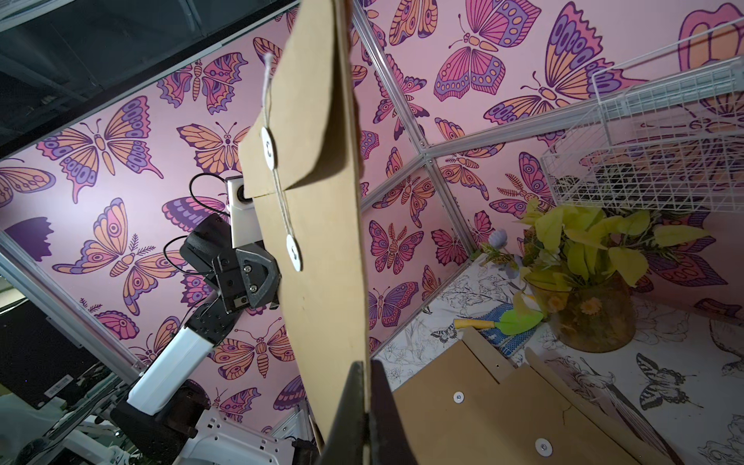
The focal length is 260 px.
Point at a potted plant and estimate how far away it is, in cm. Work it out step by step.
Location: (579, 265)
Opposite edges: (560, 340), (604, 209)
Span in the image = √((604 − 560)² + (340 − 209)²) = 138 px
Actual span ≈ 27.1 cm
Depth = focal length × actual span / span in the image = 260 × 27.1 / 138 = 51.1 cm
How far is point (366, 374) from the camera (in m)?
0.083
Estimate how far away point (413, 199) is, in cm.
92.5
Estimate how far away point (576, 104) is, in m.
0.451
